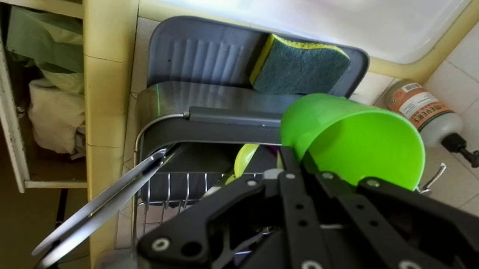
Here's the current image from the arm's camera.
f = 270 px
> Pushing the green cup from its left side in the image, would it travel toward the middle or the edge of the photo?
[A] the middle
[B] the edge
B
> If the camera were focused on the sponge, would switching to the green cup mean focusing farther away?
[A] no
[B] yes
A
